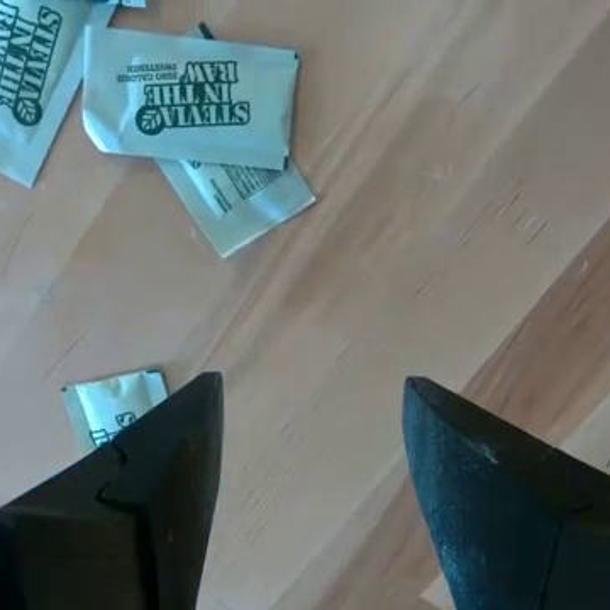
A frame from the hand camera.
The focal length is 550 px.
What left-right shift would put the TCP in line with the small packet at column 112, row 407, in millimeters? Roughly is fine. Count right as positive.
-66

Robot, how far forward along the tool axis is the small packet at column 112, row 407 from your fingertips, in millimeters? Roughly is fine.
72

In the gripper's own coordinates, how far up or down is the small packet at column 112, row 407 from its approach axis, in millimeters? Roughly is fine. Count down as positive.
42

